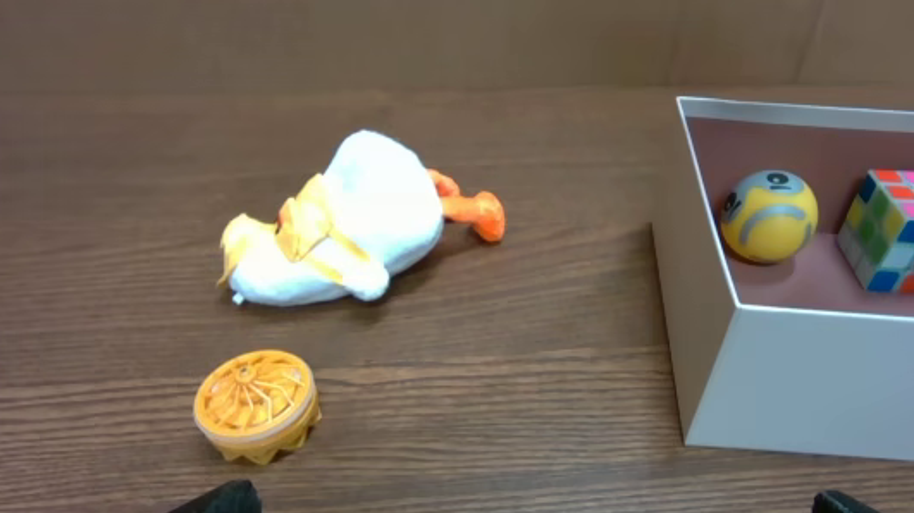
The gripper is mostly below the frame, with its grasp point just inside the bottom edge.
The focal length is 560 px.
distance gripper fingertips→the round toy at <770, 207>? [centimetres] 29
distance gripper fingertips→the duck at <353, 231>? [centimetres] 24
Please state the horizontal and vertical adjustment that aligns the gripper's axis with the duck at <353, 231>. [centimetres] 10 left, 2 down
